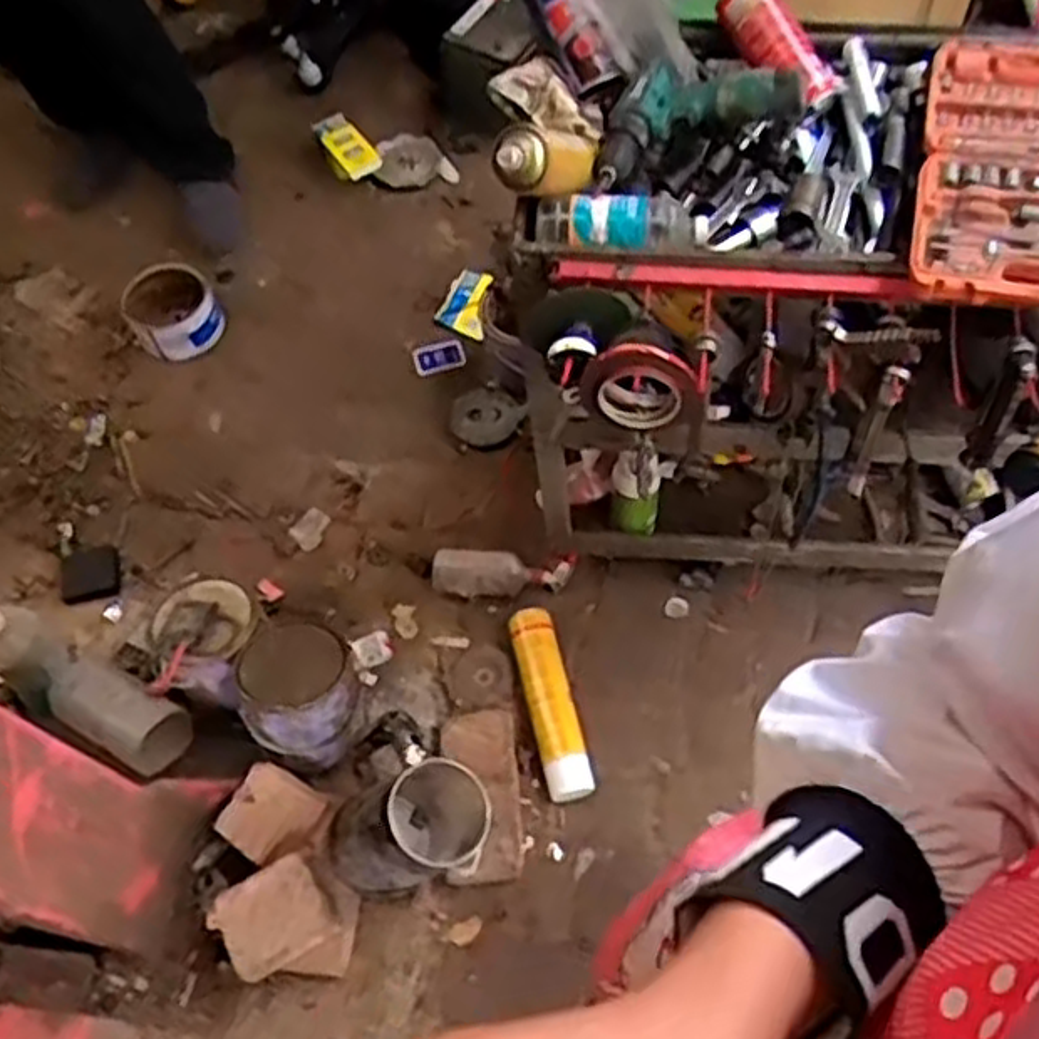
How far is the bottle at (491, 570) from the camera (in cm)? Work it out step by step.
Edge pixels: (430, 575), (536, 582)
Actual size ≈ 16.8 cm
Size in the image = √((536 - 430)² + (582 - 575)²) = 106 px
Focal length ≈ 1040 px
Distance from the camera = focal length × actual size / size in the image = 1040 × 16.8 / 106 = 164.8 cm
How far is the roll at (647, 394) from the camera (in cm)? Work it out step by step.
Edge pixels: (579, 387), (698, 387)
Actual size ≈ 11.6 cm
Size in the image = 698 - 579 = 119 px
Distance from the camera = focal length × actual size / size in the image = 1040 × 11.6 / 119 = 101.4 cm
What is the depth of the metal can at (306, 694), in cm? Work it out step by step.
Edge pixels: (297, 616), (298, 769)
Actual size ≈ 21.2 cm
Size in the image = √((298 - 297)² + (769 - 616)²) = 153 px
Distance from the camera = focal length × actual size / size in the image = 1040 × 21.2 / 153 = 144.1 cm
